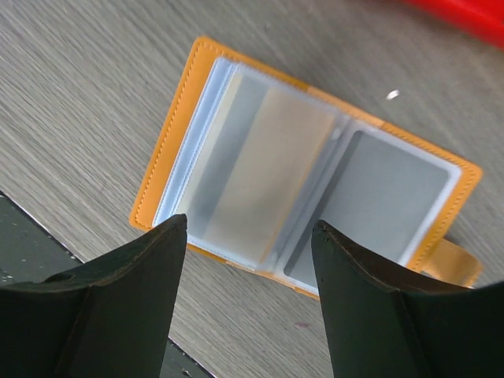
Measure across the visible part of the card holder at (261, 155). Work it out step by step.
Actual size ≈ 17.9 cm
Edge pixels: (163, 129), (469, 255)
Size in pixels = √((469 - 163)² + (255 - 129)²) = 331 px
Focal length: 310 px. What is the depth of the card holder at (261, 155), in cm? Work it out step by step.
Distance = focal length · actual size / size in pixels = 310 · 17.9 / 331 = 16.8 cm
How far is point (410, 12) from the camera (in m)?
0.142
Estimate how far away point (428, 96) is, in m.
0.151
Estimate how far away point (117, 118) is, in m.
0.160
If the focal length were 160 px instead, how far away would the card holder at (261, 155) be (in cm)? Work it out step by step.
Distance = focal length · actual size / size in pixels = 160 · 17.9 / 331 = 8.7 cm
